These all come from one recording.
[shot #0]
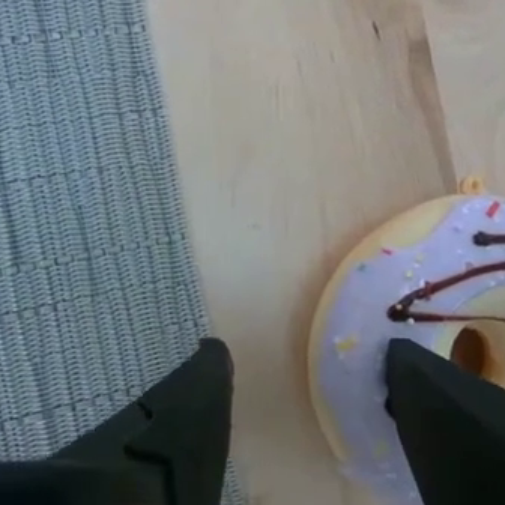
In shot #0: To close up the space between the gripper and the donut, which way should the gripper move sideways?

Right.

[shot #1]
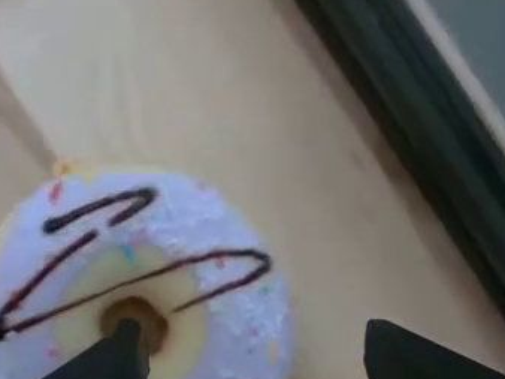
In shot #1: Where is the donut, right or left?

Left.

